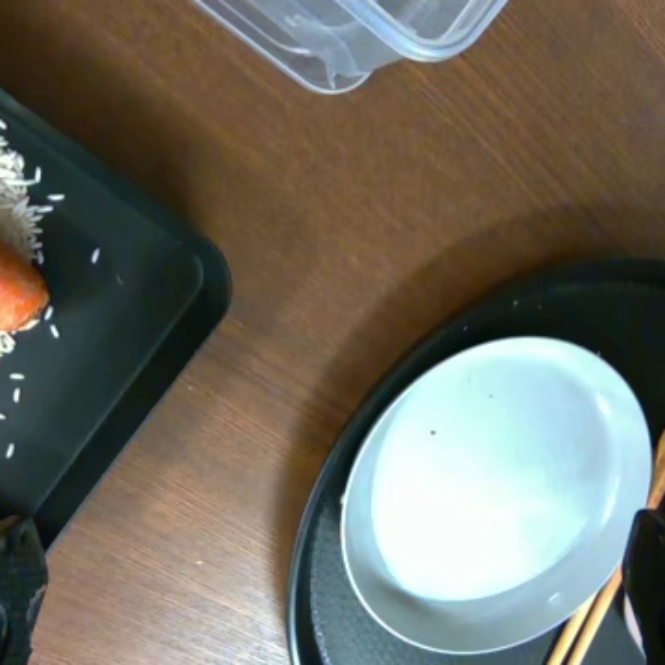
**Does a leftward nudge carry the white bowl seen at (x=499, y=481) toward the centre or away from the centre of the image?**
Toward the centre

**If the image centre were the origin and the x-axis pointed right, would the white bowl seen at (x=499, y=481)'s x value be positive or negative?**
Positive

